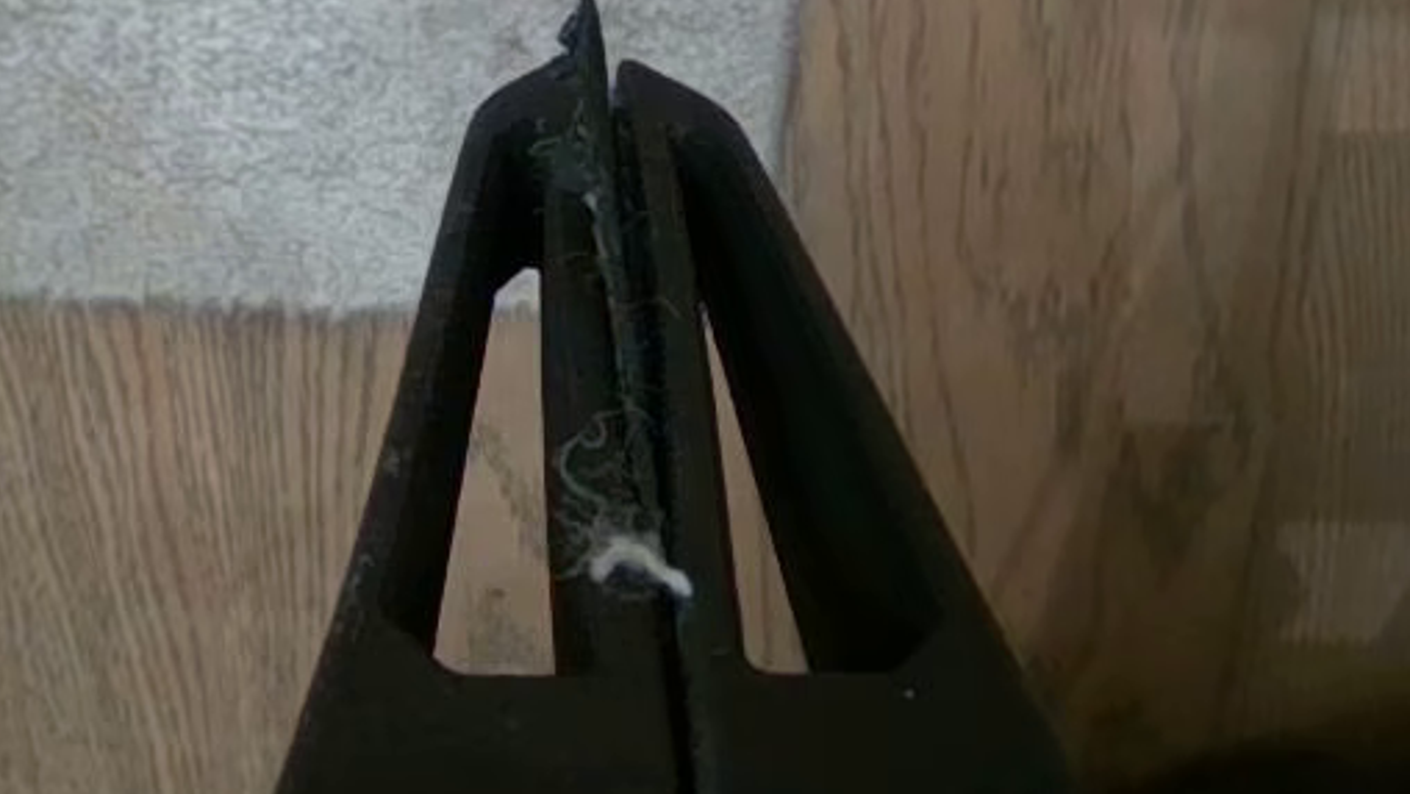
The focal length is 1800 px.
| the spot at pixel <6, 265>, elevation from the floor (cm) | 2.0 |
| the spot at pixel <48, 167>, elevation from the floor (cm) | 2.0 |
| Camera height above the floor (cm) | 45.9 |
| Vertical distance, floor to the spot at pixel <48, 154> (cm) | 1.9 |
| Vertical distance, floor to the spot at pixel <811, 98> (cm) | 0.0 |
